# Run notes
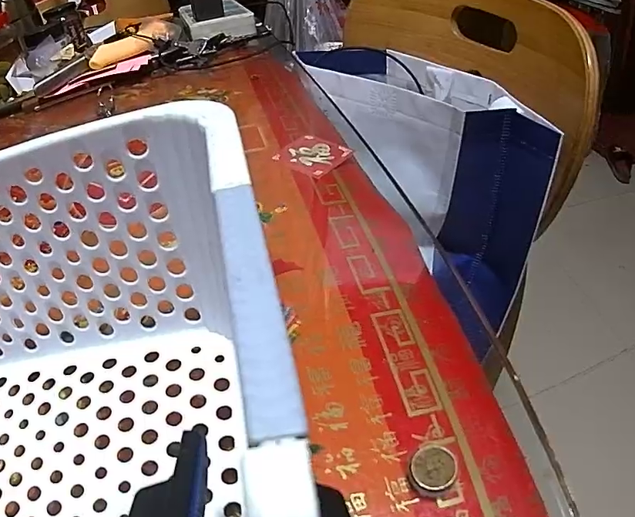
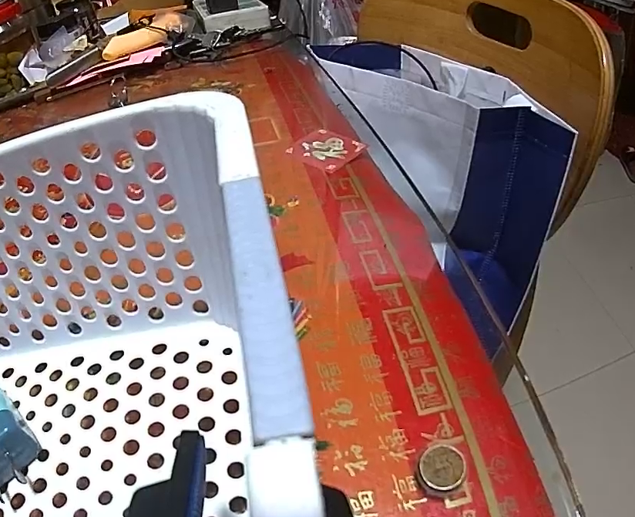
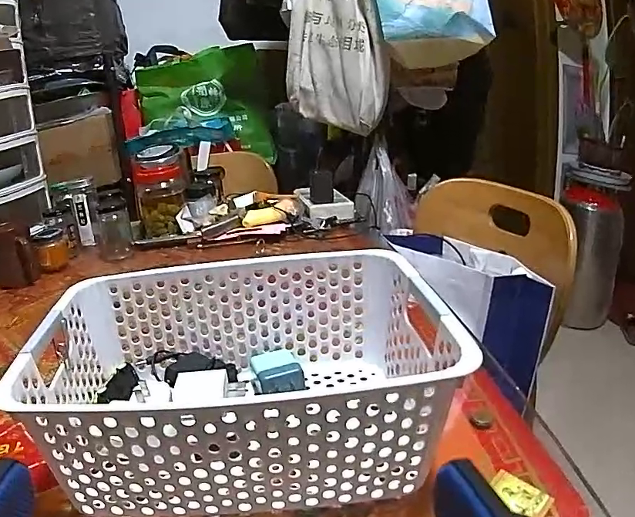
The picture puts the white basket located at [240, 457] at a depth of 264 mm.
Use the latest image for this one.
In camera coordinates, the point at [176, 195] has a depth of 910 mm.
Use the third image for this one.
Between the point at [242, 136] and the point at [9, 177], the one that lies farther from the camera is the point at [242, 136].
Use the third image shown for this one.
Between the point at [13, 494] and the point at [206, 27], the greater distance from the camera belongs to the point at [206, 27].
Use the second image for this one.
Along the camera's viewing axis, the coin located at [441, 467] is 187 mm out.
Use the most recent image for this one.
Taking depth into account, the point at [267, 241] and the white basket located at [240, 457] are 653 mm apart.
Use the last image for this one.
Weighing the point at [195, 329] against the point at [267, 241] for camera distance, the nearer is the point at [195, 329].
